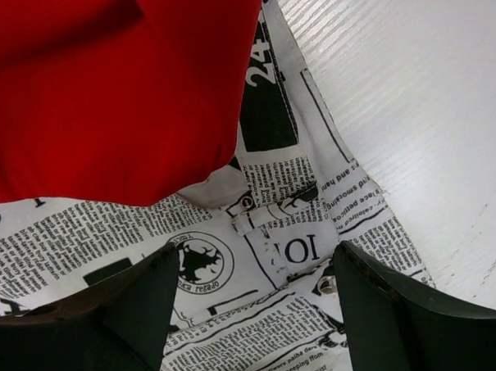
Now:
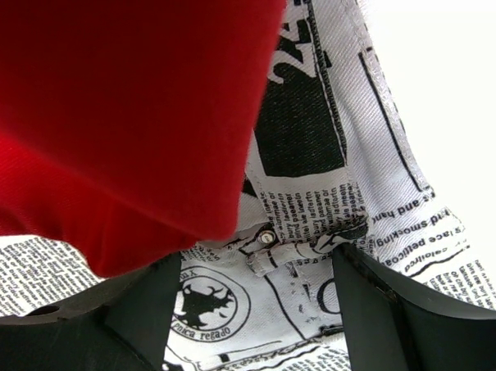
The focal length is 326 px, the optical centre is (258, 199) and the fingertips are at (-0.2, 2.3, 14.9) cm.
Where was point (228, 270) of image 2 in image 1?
[217, 231]
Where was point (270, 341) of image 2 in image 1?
[250, 290]
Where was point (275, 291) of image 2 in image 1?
[253, 250]
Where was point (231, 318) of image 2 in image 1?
[219, 274]
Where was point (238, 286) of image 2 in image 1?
[225, 245]
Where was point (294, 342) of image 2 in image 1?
[268, 292]
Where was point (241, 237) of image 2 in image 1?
[228, 202]
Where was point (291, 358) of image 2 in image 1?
[266, 308]
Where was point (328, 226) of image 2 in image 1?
[290, 193]
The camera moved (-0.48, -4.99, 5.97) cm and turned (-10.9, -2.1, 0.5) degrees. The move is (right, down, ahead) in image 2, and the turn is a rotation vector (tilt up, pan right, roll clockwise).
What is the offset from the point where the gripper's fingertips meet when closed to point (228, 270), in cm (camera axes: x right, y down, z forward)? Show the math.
Same point in image 1: (217, 231)
Lens distortion: small
Corrected for the turn = (217, 231) rotated by (10.9, 2.1, -0.5) degrees = (229, 169)
Parallax in y = 169 − 270 = -101 px
Pixels from centre = 169 − 199 = -30 px
Depth = (focal length × move down − pixels from centre × move ahead) / parallax = (326 × (-4.99) − (-30) × 5.97) / (-101) = (-1626.74 − (-179.1)) / (-101) = -1447.64 / (-101) = 14.3 cm
Right of the camera = (x − centre x) × depth / focal length = (228 − 258) × 14.3 / 326 = -1.3 cm
Down from the camera = (y − centre y) × depth / focal length = (270 − 199) × 14.3 / 326 = 3.1 cm
From the fingertips = (right, down, depth) − fingertips = (-1.3, 3.1, 14.3) − (-0.2, 2.3, 14.9) = (-1.1, 0.8, -0.6) cm
If I closed now, would that point be between the fingertips? yes
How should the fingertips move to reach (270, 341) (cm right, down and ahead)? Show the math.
Same point in image 1: (250, 290)
Lens distortion: small
Corrected for the turn = (250, 290) rotated by (10.9, 2.1, -0.5) degrees = (263, 226)
Parallax in y = 226 − 341 = -115 px
Pixels from centre = 226 − 199 = 27 px
Depth = (focal length × move down − pixels from centre × move ahead) / parallax = (326 × (-4.99) − 27 × 5.97) / (-115) = (-1626.74 − 161.19) / (-115) = -1787.93 / (-115) = 15.5 cm
Right of the camera = (x − centre x) × depth / focal length = (270 − 258) × 15.5 / 326 = 0.6 cm
Down from the camera = (y − centre y) × depth / focal length = (341 − 199) × 15.5 / 326 = 6.8 cm
From the fingertips = (right, down, depth) − fingertips = (0.6, 6.8, 15.5) − (-0.2, 2.3, 14.9) = (0.8, 4.5, 0.6) cm
If I closed now, would that point be between the fingertips? no
